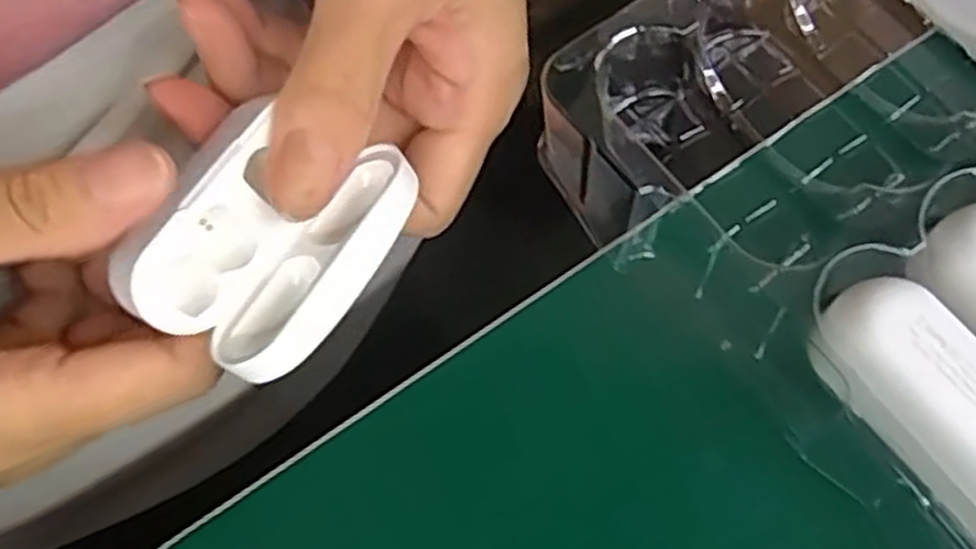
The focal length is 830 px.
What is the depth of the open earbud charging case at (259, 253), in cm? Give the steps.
Endpoints: (394, 145), (217, 365)
Real span ≈ 6.6 cm
Span in the image = √((394 − 217)² + (365 − 145)²) = 282 px
Depth = focal length × real span / span in the image = 830 × 6.6 / 282 = 19.4 cm
